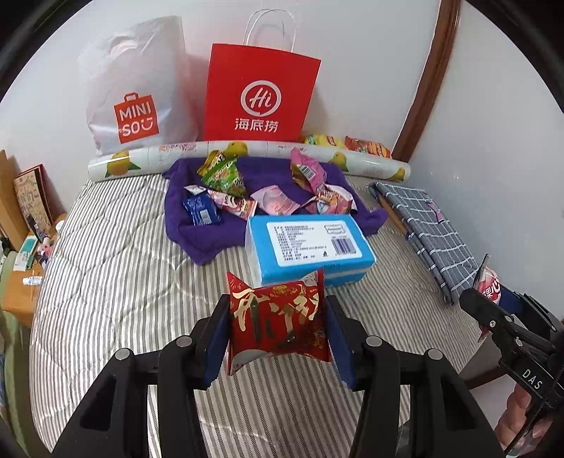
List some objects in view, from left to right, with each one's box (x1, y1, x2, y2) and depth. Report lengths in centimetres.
1. white patterned roll: [88, 141, 410, 181], 35.2 cm
2. purple cloth: [163, 157, 387, 265], 26.6 cm
3. dark blue snack packet: [183, 192, 222, 226], 30.1 cm
4. pink snack packet: [185, 185, 258, 221], 33.7 cm
5. yellow snack packet: [197, 150, 226, 177], 35.6 cm
6. green snack packet: [202, 158, 246, 197], 32.1 cm
7. red paper bag: [204, 44, 321, 141], 36.1 cm
8. blue tissue pack: [245, 215, 376, 287], 24.0 cm
9. pink snack packet: [251, 185, 300, 216], 35.6 cm
10. pink snack packet: [290, 148, 326, 194], 38.2 cm
11. pink snack packet: [303, 184, 357, 214], 34.3 cm
12. gray plaid folded cloth: [370, 181, 478, 304], 39.0 cm

